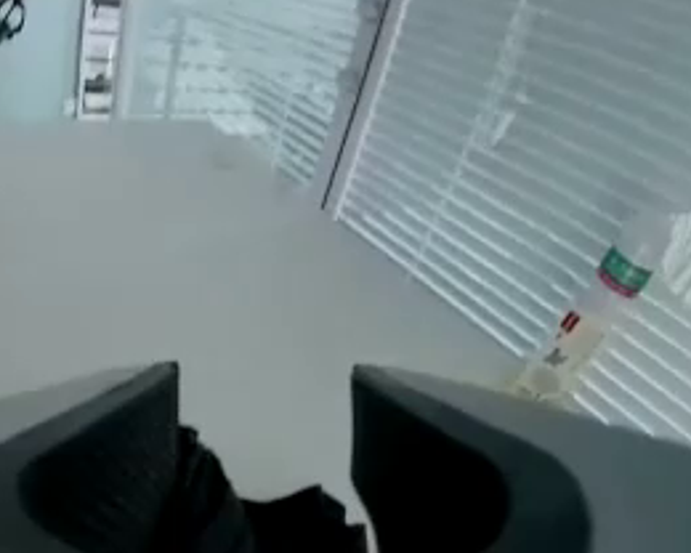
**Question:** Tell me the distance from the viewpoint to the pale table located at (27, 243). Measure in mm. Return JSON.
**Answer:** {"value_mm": 348}

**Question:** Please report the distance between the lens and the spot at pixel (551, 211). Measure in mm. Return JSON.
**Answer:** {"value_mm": 426}

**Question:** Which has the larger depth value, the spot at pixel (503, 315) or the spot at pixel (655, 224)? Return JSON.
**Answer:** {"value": "spot at pixel (503, 315)"}

